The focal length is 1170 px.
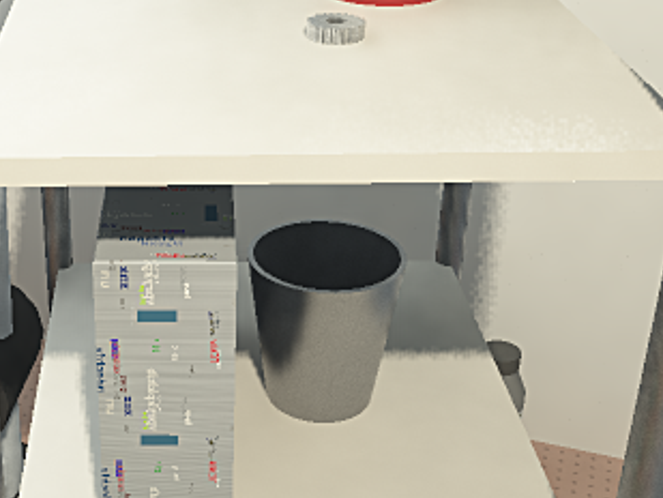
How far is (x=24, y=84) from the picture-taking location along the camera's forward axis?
17.89 inches

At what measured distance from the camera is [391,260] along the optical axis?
0.637 metres

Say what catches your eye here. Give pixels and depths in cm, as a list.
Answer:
- gear (335, 28): 50.9 cm
- box (166, 378): 47.0 cm
- cup (322, 327): 59.7 cm

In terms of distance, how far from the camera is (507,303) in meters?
0.972

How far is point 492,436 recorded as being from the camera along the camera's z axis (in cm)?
63.7

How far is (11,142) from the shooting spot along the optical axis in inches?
15.82

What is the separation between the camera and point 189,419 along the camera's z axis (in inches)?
18.91

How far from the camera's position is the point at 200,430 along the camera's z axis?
19.03 inches
